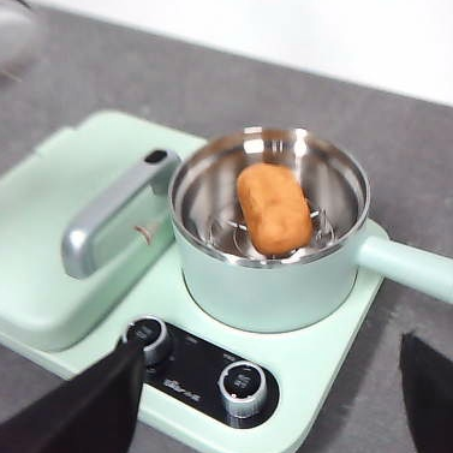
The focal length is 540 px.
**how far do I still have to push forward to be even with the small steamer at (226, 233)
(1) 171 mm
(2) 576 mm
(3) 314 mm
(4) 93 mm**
3

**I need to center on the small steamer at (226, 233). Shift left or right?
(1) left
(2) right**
1

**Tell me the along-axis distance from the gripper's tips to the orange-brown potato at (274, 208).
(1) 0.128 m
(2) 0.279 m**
2

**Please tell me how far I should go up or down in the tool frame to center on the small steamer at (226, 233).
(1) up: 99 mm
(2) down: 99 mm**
2

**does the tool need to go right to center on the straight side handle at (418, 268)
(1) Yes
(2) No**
1

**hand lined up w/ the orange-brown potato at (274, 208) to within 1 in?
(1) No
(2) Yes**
1

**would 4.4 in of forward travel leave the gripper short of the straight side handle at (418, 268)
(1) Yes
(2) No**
1

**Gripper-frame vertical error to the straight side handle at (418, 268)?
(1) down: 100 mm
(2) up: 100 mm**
1

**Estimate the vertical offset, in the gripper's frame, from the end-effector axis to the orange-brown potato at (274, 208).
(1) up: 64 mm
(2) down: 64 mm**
2

